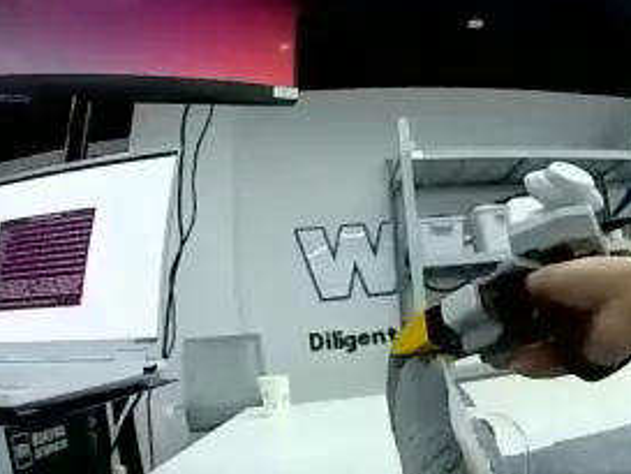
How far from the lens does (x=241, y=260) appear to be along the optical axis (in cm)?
296.0

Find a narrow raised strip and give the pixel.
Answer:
[424,421]

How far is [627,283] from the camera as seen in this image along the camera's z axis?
0.776 ft

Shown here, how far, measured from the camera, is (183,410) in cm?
239.7

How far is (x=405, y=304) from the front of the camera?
2857mm

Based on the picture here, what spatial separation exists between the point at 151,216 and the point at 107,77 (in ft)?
0.54

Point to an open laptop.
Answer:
(61, 271)

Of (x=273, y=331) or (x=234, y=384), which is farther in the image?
(x=273, y=331)

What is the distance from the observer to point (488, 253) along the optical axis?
7.687ft

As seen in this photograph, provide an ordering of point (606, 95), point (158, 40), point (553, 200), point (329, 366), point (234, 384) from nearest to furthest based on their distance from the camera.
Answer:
point (553, 200) < point (158, 40) < point (234, 384) < point (329, 366) < point (606, 95)

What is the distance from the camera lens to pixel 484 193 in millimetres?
2963

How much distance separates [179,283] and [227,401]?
709mm

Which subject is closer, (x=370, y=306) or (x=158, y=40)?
(x=158, y=40)

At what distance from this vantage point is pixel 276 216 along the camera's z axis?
302.4 centimetres

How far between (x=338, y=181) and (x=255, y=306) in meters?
0.92

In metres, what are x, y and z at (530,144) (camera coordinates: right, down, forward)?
(1.465, -0.669, 3.139)

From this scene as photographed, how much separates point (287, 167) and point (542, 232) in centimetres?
284.7

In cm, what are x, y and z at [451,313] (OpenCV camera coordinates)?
(9.3, 5.3, 32.6)

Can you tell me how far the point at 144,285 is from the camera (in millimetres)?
482
